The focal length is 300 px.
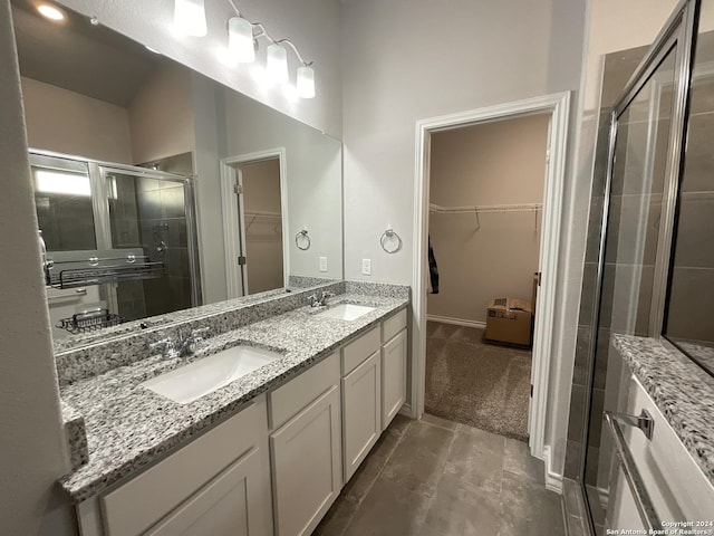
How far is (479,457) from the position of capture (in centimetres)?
185

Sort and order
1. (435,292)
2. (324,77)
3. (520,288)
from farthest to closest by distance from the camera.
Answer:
(520,288) → (435,292) → (324,77)

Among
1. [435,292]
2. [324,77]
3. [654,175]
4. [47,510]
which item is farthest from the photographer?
[435,292]

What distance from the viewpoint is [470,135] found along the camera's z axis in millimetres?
3803

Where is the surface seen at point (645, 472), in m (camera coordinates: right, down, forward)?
(0.74, 0.53, 0.78)

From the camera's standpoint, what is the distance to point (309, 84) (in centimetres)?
180

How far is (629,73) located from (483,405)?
2178 millimetres

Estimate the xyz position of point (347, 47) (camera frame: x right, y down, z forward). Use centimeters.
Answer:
(-7, -158, 218)

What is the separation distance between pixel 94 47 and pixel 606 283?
230 cm

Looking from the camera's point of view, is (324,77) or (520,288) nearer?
(324,77)

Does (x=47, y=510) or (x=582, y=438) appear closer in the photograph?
(x=47, y=510)

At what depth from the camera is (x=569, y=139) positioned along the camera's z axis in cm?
159

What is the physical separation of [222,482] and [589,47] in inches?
89.8

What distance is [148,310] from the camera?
127 centimetres

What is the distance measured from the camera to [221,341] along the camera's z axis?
4.45 feet

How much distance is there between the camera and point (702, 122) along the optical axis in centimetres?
101

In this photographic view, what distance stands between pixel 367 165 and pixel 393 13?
96cm

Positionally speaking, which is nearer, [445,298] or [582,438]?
[582,438]

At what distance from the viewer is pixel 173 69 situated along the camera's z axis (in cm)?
127

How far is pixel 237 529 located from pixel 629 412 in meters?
1.27

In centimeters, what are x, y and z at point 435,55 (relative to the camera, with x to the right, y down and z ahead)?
(49, -134, 191)

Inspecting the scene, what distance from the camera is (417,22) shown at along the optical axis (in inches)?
76.0

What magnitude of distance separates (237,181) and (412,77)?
4.32 ft
